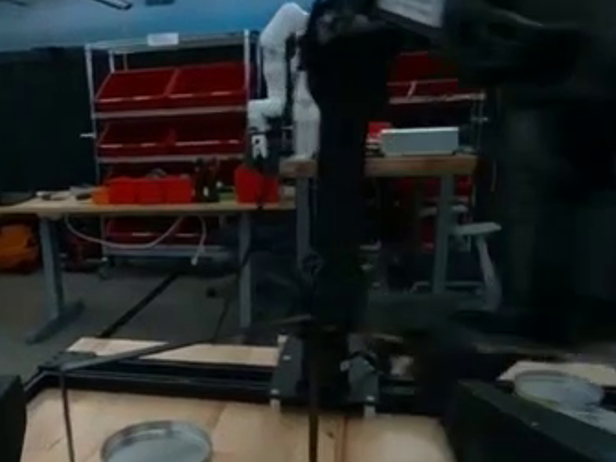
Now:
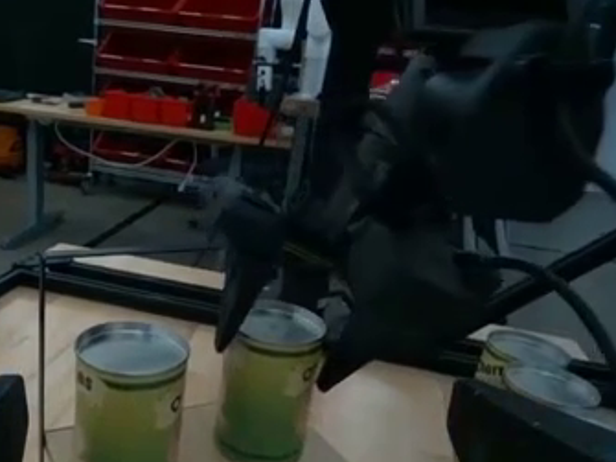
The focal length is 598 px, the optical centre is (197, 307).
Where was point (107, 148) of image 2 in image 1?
[118, 231]
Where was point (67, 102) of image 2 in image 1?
[74, 195]
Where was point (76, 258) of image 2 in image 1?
[98, 352]
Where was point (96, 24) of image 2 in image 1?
[94, 119]
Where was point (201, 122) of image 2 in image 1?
[205, 195]
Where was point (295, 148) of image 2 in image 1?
[299, 207]
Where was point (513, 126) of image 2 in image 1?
moved
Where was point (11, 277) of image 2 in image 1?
[38, 380]
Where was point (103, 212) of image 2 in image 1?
[122, 294]
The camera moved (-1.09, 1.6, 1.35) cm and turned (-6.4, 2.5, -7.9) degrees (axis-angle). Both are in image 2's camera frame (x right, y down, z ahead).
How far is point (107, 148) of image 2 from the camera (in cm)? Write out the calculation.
Same point in image 1: (118, 231)
Lens distortion: small
Corrected for the turn = (118, 231) rotated by (6.4, -2.5, 7.9) degrees = (106, 149)
Parallax in x = 106 − 107 = -1 px, too small to triangulate
Depth ≈ 395.2 cm
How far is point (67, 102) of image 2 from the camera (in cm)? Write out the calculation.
Same point in image 1: (74, 195)
Lens distortion: small
Corrected for the turn = (74, 195) rotated by (6.4, -2.5, 7.9) degrees = (65, 104)
Parallax in x = 65 − 67 = -2 px, too small to triangulate
Depth ≈ 355.5 cm
